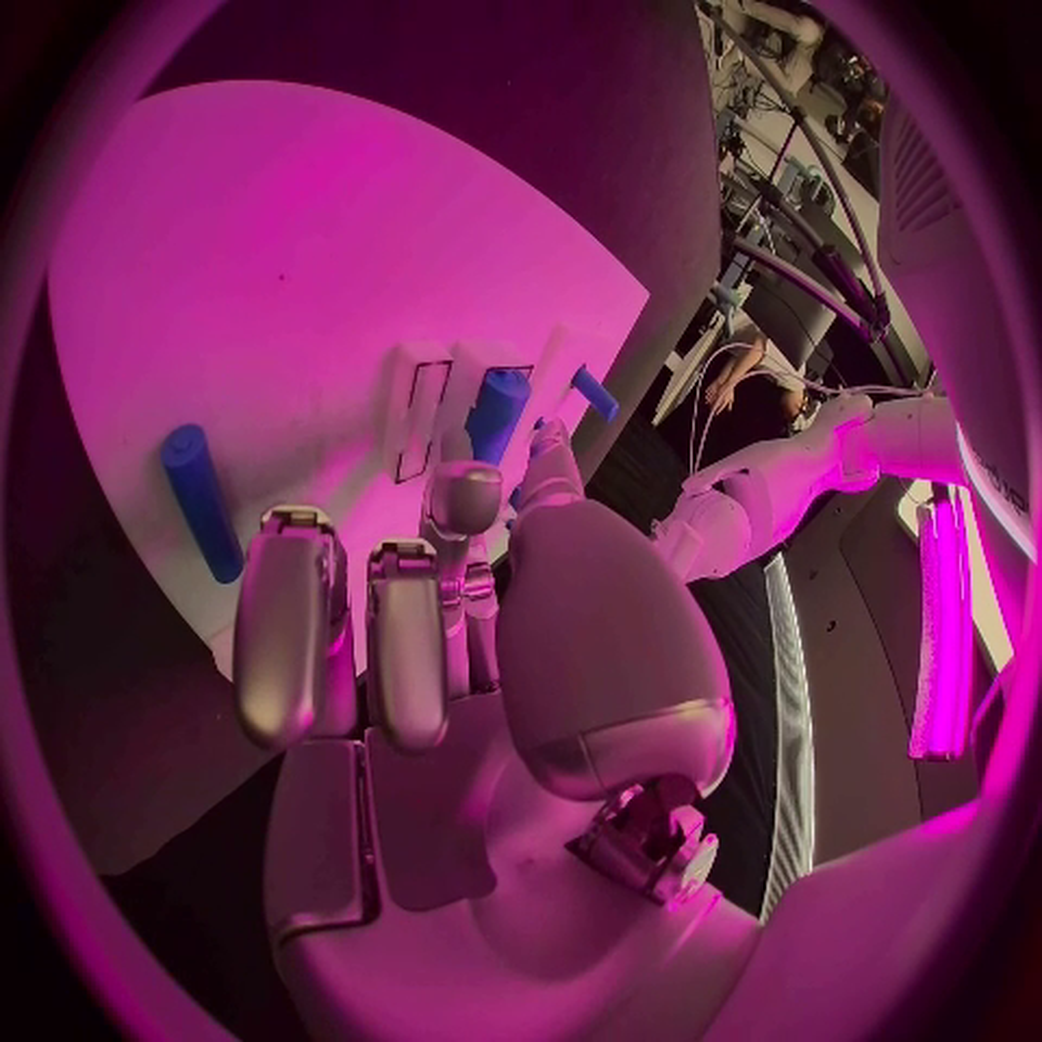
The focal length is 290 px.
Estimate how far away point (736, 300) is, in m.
0.859
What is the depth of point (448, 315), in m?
0.110
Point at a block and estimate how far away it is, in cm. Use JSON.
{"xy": [500, 407], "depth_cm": 13.2}
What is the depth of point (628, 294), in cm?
22.2
